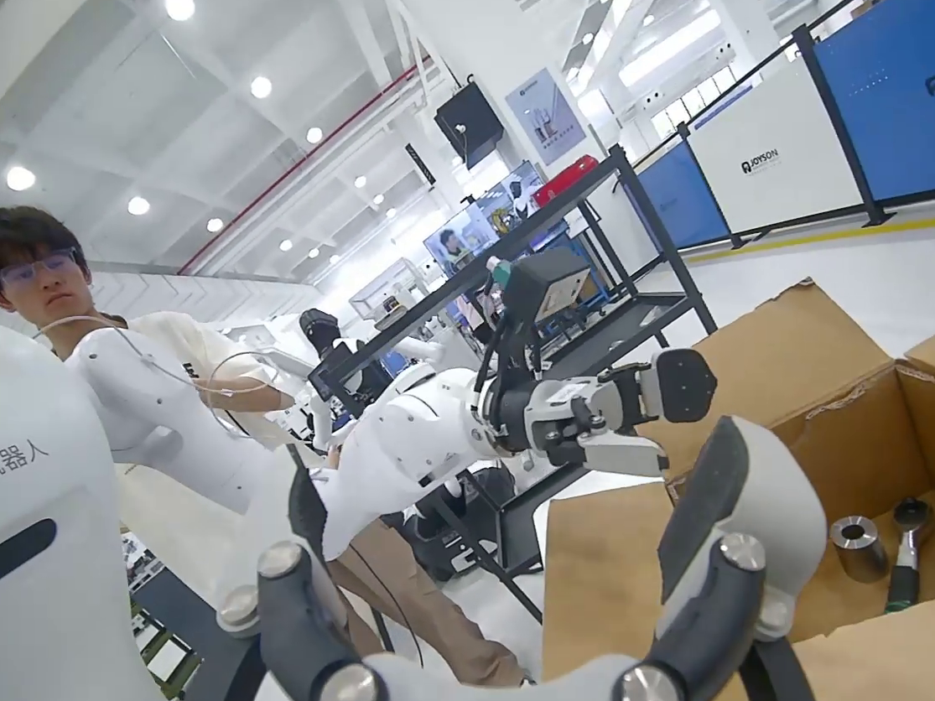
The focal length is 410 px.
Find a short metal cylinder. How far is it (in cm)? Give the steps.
Position in the image: (858, 547)
Edge pixels: (847, 516), (871, 583)
Size in the image = √((871 − 847)² + (583 − 516)²) = 71 px
Physical size ≈ 6.2 cm
Depth = focal length × physical size ÷ size in the image = 410 × 6.2 ÷ 71 = 35.8 cm
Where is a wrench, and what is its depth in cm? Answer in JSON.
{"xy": [908, 556], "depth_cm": 34.4}
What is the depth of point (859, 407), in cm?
37.0
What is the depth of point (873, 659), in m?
0.208
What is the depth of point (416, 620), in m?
0.915
